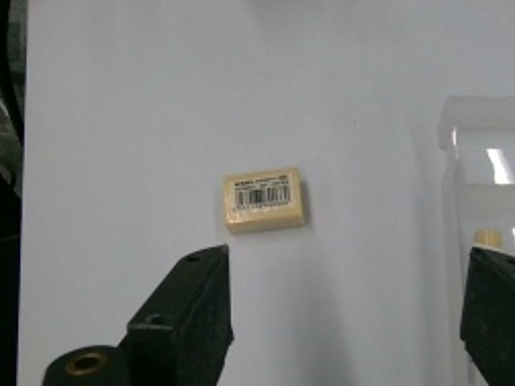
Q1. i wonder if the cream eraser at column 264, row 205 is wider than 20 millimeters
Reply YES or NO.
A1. YES.

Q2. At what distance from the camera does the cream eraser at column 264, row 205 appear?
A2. About 183 millimeters.

